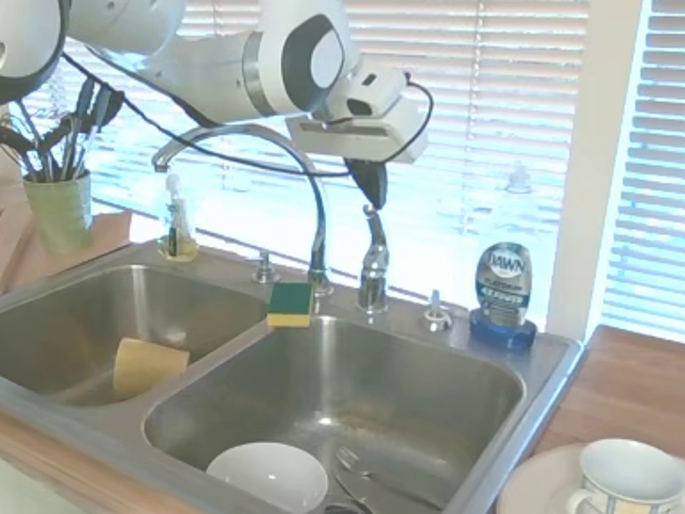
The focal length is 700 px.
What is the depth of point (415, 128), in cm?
81.5
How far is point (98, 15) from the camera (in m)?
0.503
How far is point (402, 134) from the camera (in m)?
0.803
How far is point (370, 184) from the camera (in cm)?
92.7
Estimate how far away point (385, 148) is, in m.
0.843
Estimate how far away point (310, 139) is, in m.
0.922
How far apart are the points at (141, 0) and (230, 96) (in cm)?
22.8
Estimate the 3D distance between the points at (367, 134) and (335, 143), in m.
0.060
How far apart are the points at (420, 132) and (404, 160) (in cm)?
3.8
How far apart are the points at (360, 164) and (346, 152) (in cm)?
2.7
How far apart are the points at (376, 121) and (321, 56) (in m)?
0.121
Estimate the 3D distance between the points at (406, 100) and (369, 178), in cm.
13.6
